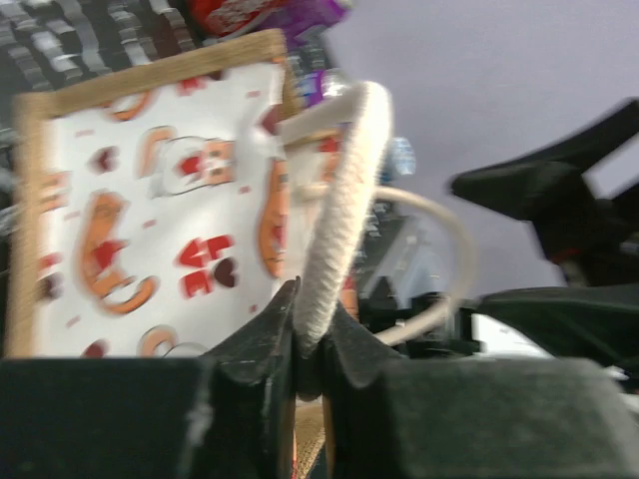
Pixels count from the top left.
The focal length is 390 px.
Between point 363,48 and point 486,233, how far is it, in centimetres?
Roughly 38.8 centimetres.

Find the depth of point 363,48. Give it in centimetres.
Roughly 63.5 centimetres.

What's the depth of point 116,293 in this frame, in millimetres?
Roughly 177 millimetres.

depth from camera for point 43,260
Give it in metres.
Roughly 0.182 metres.

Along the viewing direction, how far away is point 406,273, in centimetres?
Roughly 69.6 centimetres.

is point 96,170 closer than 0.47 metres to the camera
Yes.

